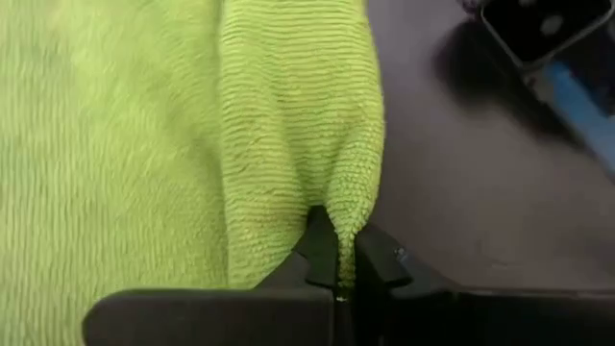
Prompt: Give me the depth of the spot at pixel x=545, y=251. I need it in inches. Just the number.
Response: 5.2

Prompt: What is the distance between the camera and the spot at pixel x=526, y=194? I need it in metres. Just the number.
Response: 0.140

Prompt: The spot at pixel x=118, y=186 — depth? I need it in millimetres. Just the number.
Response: 107

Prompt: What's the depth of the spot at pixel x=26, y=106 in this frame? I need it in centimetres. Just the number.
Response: 11.0

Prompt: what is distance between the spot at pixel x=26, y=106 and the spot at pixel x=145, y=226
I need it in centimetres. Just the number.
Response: 6.2

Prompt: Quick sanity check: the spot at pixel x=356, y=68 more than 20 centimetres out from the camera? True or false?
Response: false

